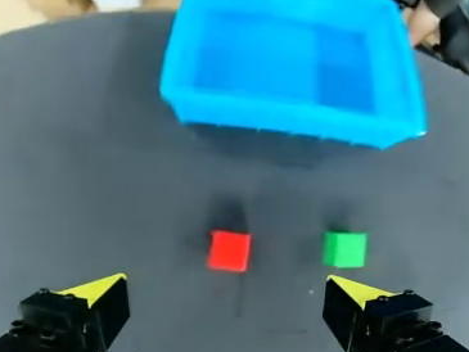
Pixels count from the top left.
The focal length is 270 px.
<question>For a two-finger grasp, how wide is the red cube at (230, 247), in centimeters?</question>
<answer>roughly 3.0 cm</answer>
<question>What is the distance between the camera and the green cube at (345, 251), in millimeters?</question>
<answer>217 mm from the camera.</answer>
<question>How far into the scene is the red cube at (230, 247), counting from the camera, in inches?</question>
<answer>Depth: 8.5 in.</answer>
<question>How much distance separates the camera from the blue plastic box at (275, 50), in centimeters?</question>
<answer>About 27.3 cm.</answer>
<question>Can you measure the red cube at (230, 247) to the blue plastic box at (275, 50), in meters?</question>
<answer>About 0.212 m.</answer>
